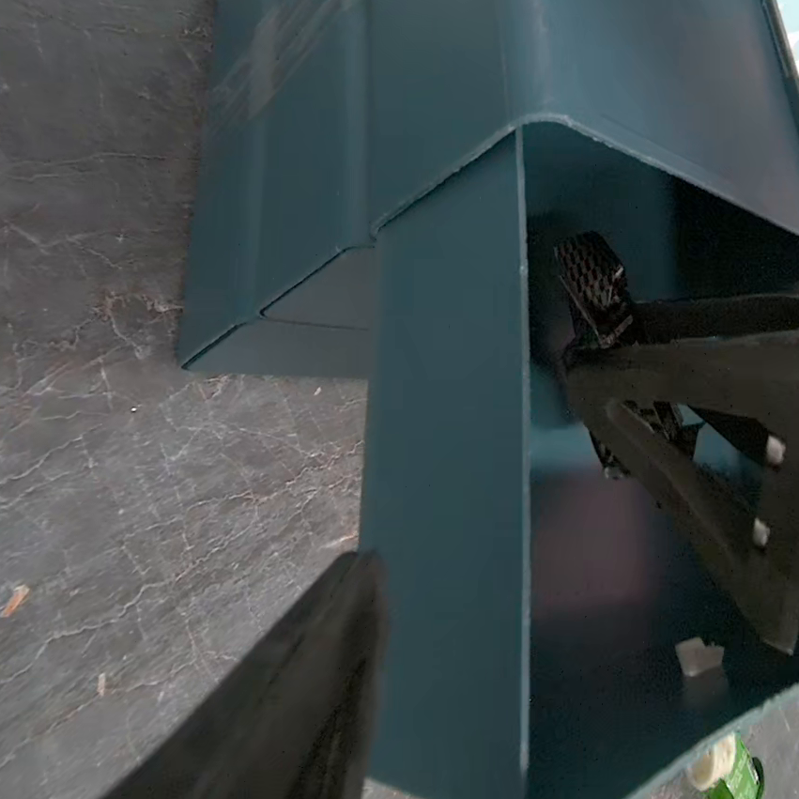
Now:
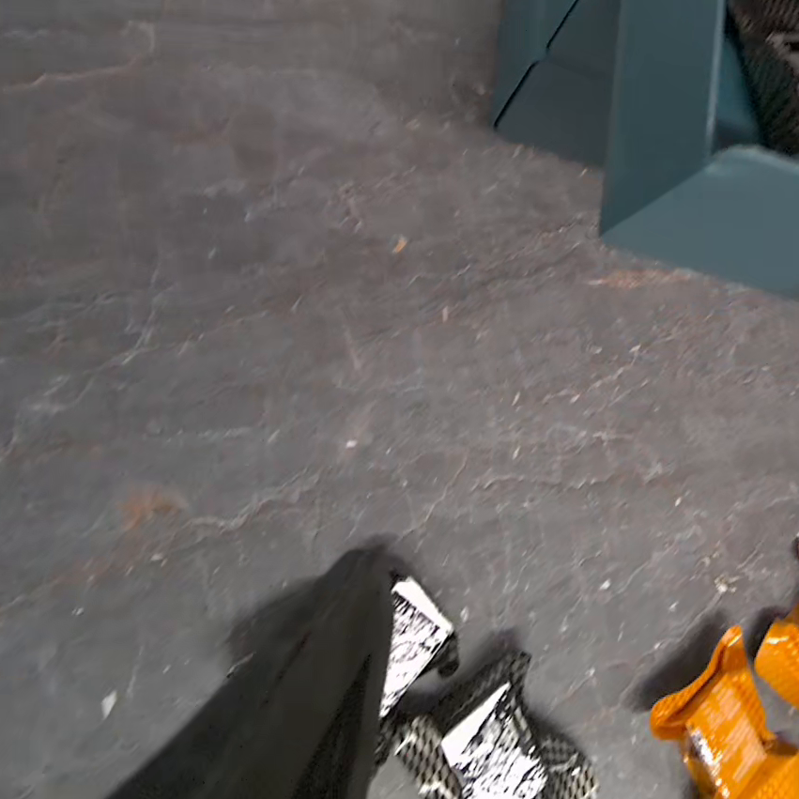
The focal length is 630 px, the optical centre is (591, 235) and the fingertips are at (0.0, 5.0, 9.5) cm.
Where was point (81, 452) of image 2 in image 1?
out of view
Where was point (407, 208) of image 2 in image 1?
[30, 531]
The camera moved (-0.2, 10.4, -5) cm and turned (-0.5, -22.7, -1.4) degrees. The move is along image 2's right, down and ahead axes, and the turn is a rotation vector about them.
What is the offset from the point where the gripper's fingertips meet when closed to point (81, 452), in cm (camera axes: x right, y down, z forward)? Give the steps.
Same point in image 1: out of view, so can't triangulate
Depth ≈ 23.7 cm
Right of the camera ≈ -19.3 cm
Down from the camera ≈ 7.7 cm
From the fingertips = (right, down, depth) - fingertips = (-19.3, 7.7, 23.7) - (0.0, 5.0, 9.5) = (-19.3, 2.7, 14.2) cm
Between the fingers? no
